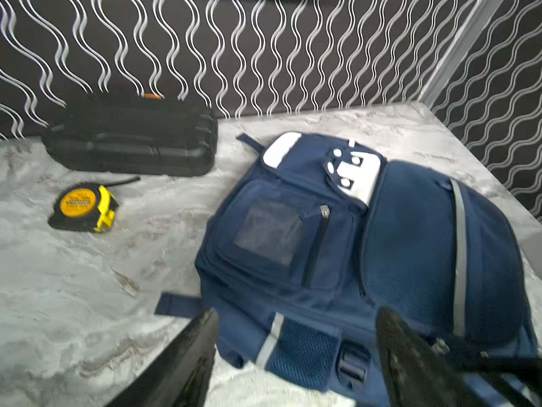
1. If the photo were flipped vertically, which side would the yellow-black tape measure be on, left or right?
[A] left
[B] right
[A] left
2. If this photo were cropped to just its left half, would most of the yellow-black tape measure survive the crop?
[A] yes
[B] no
[A] yes
